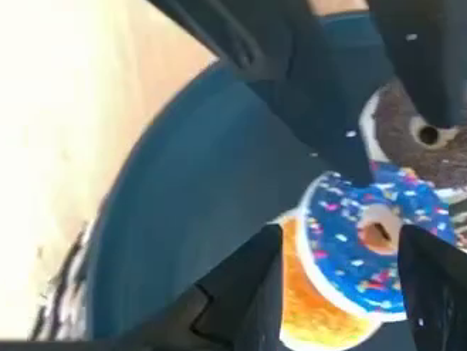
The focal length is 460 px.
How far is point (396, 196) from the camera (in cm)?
13.8
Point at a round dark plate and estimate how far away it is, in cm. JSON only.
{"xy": [220, 169], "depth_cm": 17.6}
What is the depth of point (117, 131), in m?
0.20
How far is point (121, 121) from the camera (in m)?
0.20
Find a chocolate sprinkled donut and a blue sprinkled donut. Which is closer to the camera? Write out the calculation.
Chocolate sprinkled donut: at (453, 155), depth ~ 15.7 cm
Blue sprinkled donut: at (349, 263), depth ~ 12.7 cm
Compare the depths: 12.7 < 15.7
Closer to the camera: blue sprinkled donut
